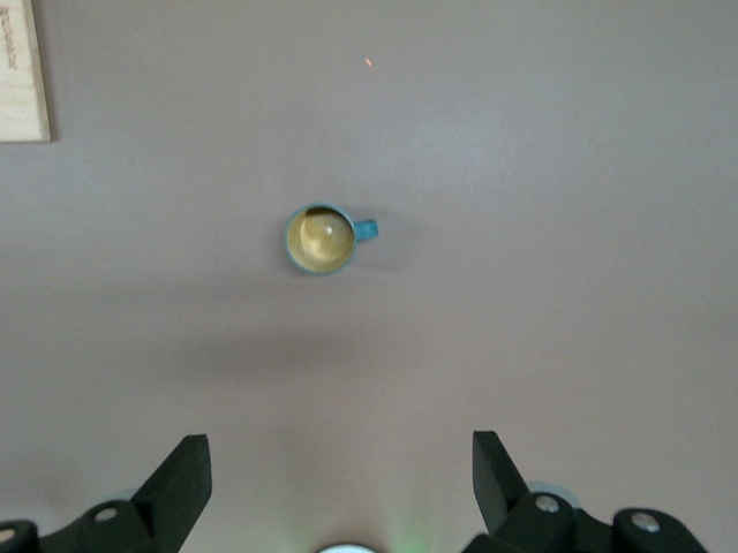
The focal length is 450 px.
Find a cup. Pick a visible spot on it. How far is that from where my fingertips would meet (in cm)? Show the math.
Where the fingertips would meet: at (342, 440), depth ~ 16.4 cm
Cup: at (324, 236), depth ~ 59.4 cm
Forward = object depth - fingertip depth = 59.4 - 16.4 = 43.0 cm
Right of the fingertips ~ -5.2 cm
Down from the fingertips ~ -11.5 cm
Distance = sqrt(forward**2 + right**2 + down**2) = sqrt(43.0**2 + (-5.2)**2 + (-11.5)**2) = 44.8 cm
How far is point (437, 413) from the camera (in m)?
0.637
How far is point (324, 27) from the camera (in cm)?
55.0
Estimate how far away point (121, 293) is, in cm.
61.1
